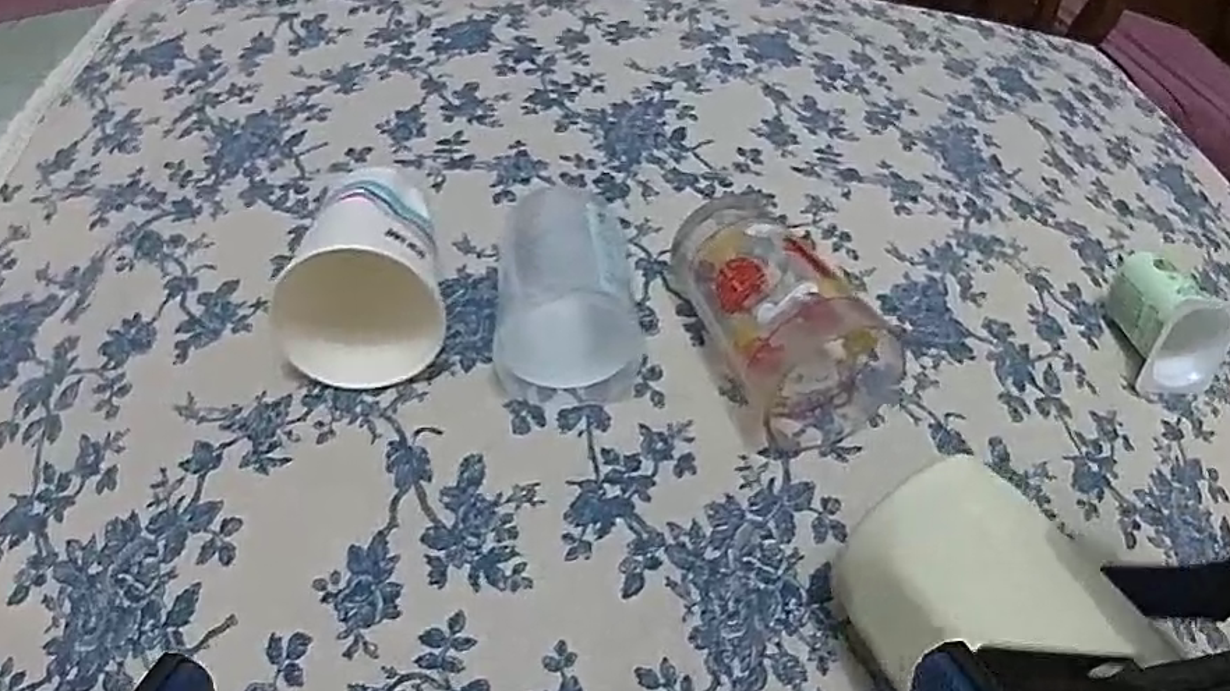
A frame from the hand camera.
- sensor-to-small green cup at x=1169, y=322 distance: 356 mm.
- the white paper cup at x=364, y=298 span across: 65 mm.
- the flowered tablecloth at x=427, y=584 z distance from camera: 295 mm.
